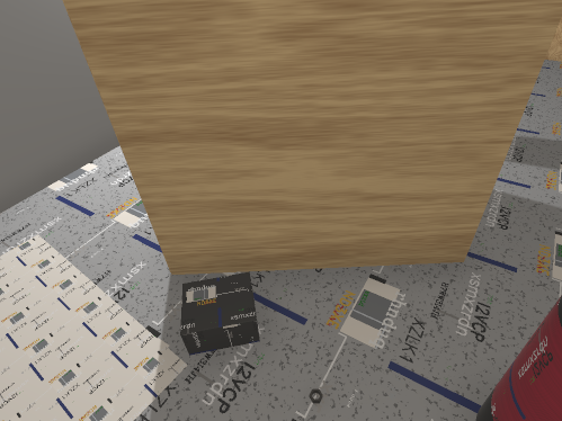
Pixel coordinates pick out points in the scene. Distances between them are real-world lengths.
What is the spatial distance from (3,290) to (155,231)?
20.0 centimetres

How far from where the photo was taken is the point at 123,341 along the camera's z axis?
355mm

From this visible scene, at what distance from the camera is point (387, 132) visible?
0.296m

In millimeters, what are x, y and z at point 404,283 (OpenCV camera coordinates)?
(133, 77, 386)

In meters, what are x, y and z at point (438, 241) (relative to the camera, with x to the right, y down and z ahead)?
(0.167, 0.032, 0.381)

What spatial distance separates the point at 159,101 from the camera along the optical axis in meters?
0.279

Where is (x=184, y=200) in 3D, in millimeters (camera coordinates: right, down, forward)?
(-92, -9, 344)

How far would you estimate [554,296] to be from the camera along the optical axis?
362mm

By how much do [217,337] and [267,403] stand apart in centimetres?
7.0

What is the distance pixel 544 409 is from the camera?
0.641 feet

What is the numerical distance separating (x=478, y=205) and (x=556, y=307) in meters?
0.176

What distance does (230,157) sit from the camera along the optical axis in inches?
12.27

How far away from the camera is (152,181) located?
32.9 cm

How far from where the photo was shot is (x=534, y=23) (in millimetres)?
241

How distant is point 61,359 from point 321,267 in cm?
27.0

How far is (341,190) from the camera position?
336 mm
